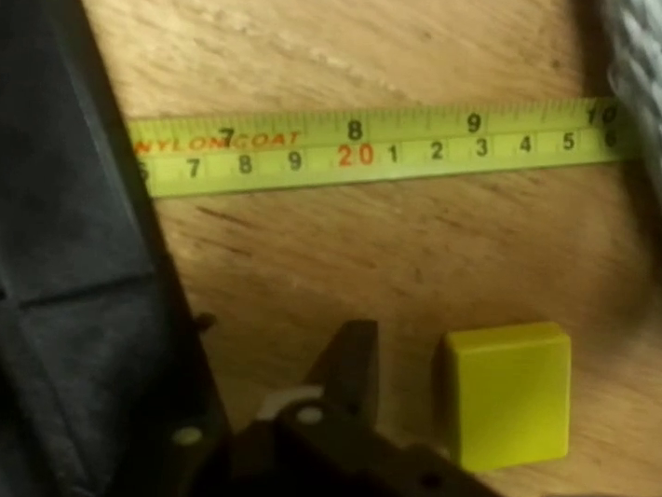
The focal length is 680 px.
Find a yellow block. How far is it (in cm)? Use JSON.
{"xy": [507, 364], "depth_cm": 15.0}
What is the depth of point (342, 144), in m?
0.139
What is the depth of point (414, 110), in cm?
13.8
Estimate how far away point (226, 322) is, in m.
0.146
